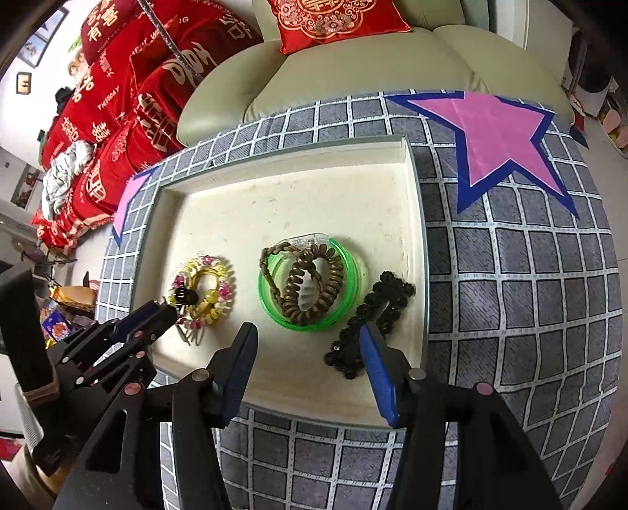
From the viewpoint of this photo, the point at (367, 383) is 0.156 meters away.
The depth of the point at (373, 292) is 0.169 meters.
Comparing the point at (408, 391) and the point at (264, 329), the smaller distance from the camera belongs to the point at (408, 391).
Between the point at (333, 95) and the point at (365, 275), the one lying at greater depth is the point at (333, 95).
The camera is separated from the point at (117, 317) by 0.282 meters.
